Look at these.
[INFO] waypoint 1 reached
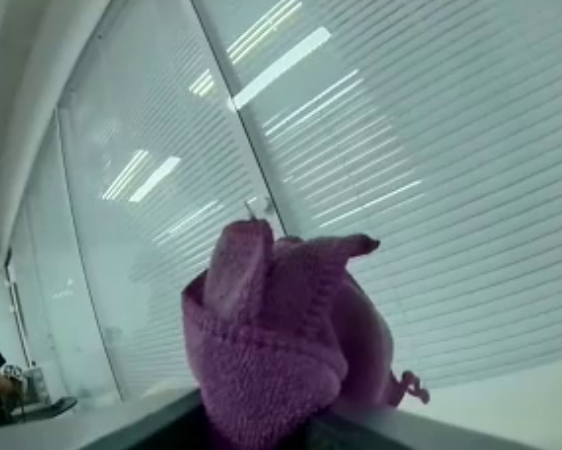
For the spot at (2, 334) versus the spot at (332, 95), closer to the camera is the spot at (332, 95).
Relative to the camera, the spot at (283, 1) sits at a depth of 592 mm.
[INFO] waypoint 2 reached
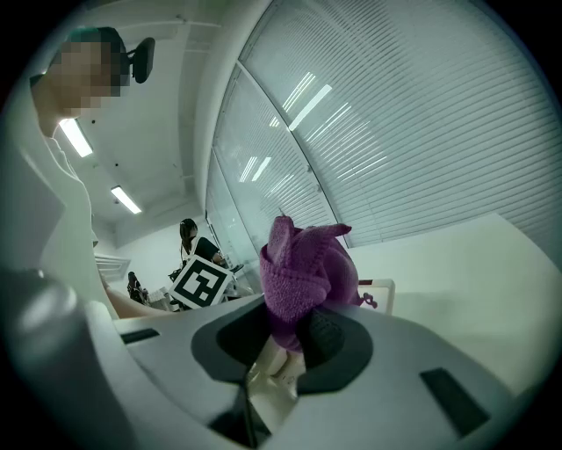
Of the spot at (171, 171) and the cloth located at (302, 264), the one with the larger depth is the spot at (171, 171).
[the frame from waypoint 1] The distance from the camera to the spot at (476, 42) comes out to 410 mm.
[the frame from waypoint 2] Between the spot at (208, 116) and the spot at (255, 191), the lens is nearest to the spot at (255, 191).
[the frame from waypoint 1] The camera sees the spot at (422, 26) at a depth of 451 mm.
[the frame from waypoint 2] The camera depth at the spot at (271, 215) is 1012 mm.
